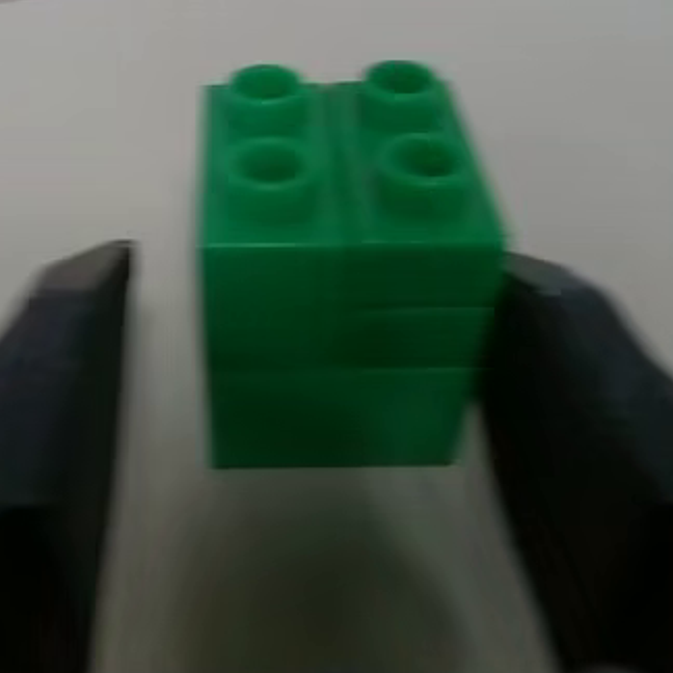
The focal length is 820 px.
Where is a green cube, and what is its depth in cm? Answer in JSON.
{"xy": [345, 271], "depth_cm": 7.9}
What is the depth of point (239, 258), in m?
0.079
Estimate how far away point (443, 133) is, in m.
0.088
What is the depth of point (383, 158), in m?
0.083
